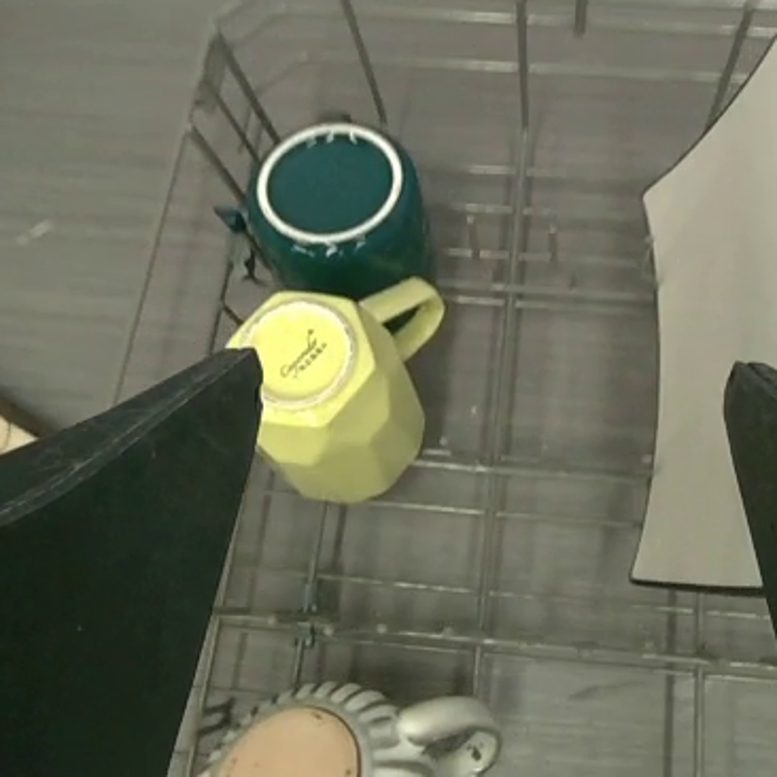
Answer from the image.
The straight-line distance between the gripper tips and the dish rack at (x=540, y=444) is 33.8 centimeters.
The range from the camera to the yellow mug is 34.0 centimeters.
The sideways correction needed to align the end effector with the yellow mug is 6.4 centimeters to the left.
